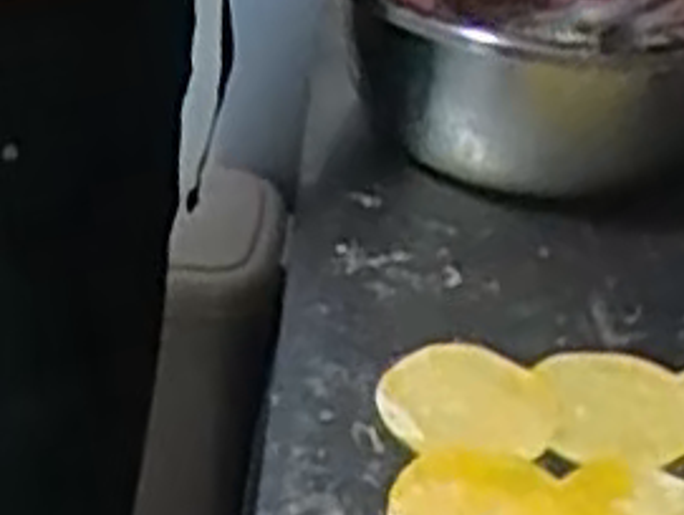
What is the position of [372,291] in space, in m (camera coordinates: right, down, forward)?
(0.015, 0.017, 0.778)

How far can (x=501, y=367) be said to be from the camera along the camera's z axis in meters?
0.743

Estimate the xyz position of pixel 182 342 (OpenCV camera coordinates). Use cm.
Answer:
(-14.5, 7.7, 138.9)

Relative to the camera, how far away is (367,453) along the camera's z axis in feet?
2.259

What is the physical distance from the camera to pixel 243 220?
1.400 meters

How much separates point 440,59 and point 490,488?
0.783ft

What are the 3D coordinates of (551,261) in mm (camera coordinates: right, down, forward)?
(112, 2, 814)

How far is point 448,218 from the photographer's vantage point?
2.760 ft

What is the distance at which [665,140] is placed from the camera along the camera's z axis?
81.2 cm

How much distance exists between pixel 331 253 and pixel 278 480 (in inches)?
6.61

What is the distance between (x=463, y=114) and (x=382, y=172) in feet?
0.258

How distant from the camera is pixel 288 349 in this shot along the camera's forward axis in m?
0.749

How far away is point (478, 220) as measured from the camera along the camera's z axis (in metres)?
0.843

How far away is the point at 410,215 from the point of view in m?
0.841

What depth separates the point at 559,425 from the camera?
717mm

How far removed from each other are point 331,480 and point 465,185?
240mm
